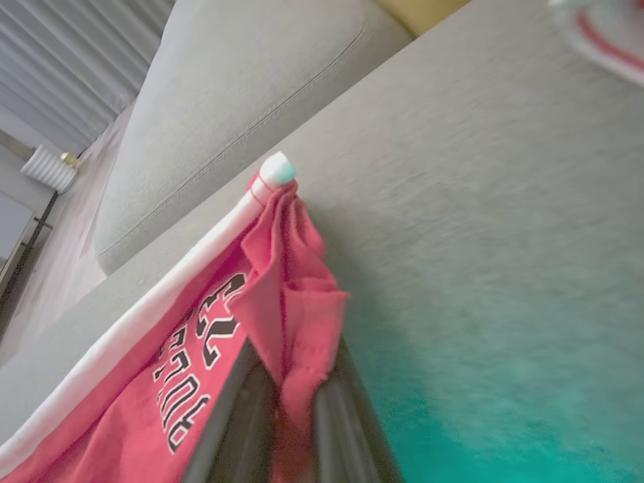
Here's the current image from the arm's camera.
how far away is the spot at column 404, row 261 from the spot at column 517, row 101
(in centimetres) A rough figure will do.

8 centimeters.

The spot at column 629, row 347 is how far from the spot at column 180, row 424, in centimetres? A rough figure will do.

13 centimeters.

Is the spot at column 371, row 370 nearer the camera than the spot at column 629, row 347 is? True or false?

False.

Does the gap between the lens and the spot at column 180, row 424 exceed 21 centimeters? True or false?

False.

How far is the spot at column 464, row 174 located from the spot at column 389, row 301, in centimetres? A rough figure will do.

6 centimeters.

The spot at column 464, row 174 is how far from the camera, in centimetres? A rough figure will do.

13 centimeters.

Which is closer to the camera if you compare the spot at column 389, row 301 and the spot at column 517, row 101?

The spot at column 389, row 301.

